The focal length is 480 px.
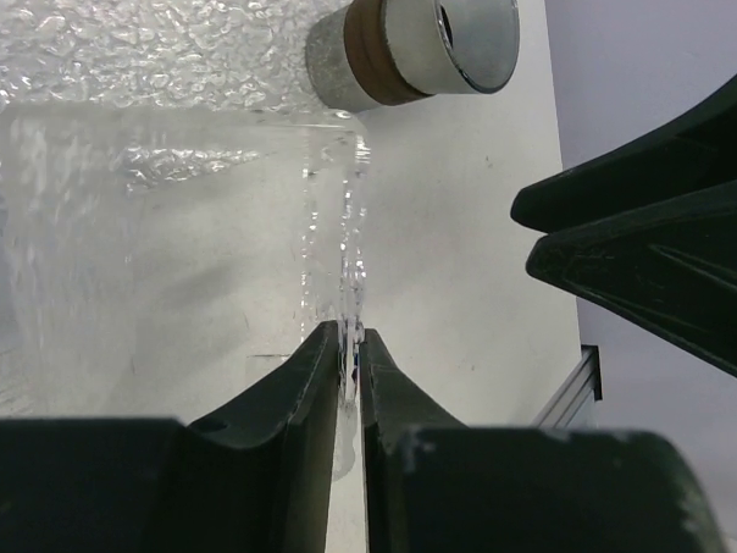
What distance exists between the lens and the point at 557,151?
606 millimetres

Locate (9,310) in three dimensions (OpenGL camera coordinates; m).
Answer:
(-0.154, -0.015, -0.202)

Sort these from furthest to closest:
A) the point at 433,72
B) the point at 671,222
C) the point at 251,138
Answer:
1. the point at 251,138
2. the point at 433,72
3. the point at 671,222

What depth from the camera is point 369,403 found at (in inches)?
3.49

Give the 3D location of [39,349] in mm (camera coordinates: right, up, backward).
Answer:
(-147, -33, -210)

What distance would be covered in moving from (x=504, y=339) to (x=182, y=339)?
0.364 m

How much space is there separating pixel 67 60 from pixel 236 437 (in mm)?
224

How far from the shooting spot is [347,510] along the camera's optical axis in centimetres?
35.5

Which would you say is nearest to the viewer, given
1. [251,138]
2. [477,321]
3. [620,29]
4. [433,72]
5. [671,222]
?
[671,222]

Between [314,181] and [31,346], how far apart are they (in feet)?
0.602

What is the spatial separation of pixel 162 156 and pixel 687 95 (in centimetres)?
56.7

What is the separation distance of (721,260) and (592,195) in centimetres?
5.5

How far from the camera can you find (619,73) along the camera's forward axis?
57.3cm

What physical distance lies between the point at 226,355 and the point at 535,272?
0.617ft

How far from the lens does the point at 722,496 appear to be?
26.70 inches

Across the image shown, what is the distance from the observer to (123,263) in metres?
0.234

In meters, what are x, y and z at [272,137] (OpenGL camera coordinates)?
(-0.059, 0.085, -0.293)

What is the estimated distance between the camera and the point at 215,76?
0.874ft

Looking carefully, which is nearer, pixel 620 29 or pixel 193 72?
pixel 193 72

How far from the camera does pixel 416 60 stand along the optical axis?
0.833ft

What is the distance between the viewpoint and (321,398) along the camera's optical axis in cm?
9.7

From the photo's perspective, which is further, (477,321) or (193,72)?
(477,321)

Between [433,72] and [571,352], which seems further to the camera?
[571,352]
